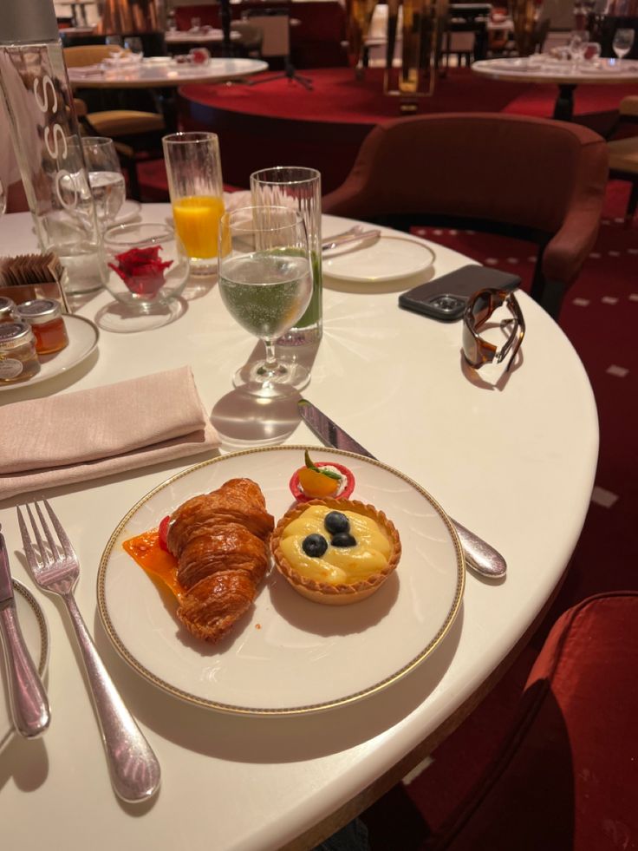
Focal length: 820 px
Question: How wide does the hand have to open to take the croissant located at x=220, y=555? Roughly is fine.
Answer: Around 2 in across.

Question: Quick one: depth of the silver fork located at x=105, y=695? Roughly is fine.
Answer: Maybe 17 in.

Question: Which is more close to camera, the silver knife located at x=467, y=538 or the tall glass of orange juice located at x=195, y=195?
Answer: Looks like the silver knife.

Question: What distance separates the croissant located at x=220, y=555 from the camera? Roughly is fine.
Answer: Maybe 18 in.

Question: Any idea how far the tall glass of orange juice located at x=195, y=195 is from the croissant located at x=220, y=555? Roughly is fine.
Answer: About 24 in apart.

Question: Would you say the background plate located at x=280, y=618 is wider than 3 in? (Y/N)
Answer: Y.

Question: camera to the background glassware located at x=266, y=289 distance pls
Roughly is fine.
Answer: Roughly 25 in.

Question: Let's figure out how wide the tall glass of orange juice located at x=195, y=195 is. Roughly is fine.
Answer: 2 in

